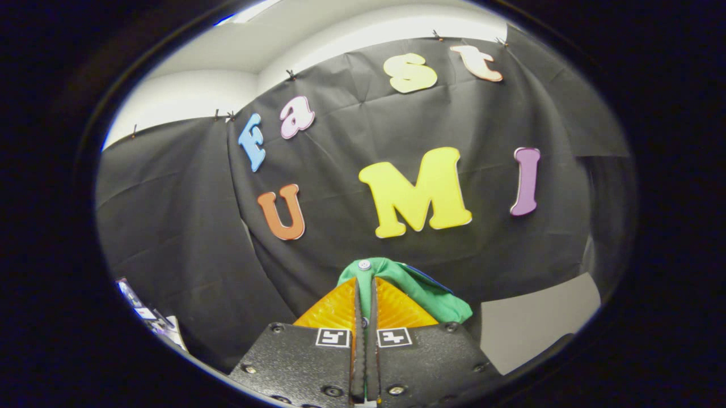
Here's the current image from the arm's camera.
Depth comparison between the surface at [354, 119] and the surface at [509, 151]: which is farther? surface at [354, 119]
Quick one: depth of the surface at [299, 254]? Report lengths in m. 0.847
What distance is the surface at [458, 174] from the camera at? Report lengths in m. 0.547
